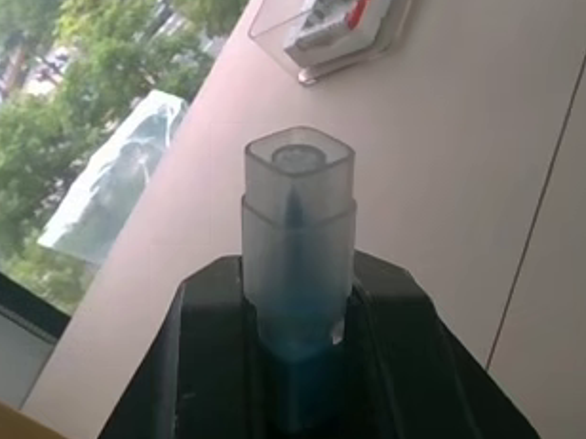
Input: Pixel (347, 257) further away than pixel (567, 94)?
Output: no
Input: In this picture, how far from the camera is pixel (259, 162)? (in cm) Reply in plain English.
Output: Close to 7.4 cm.
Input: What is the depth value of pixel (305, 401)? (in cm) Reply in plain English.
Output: The depth is 7.9 cm.
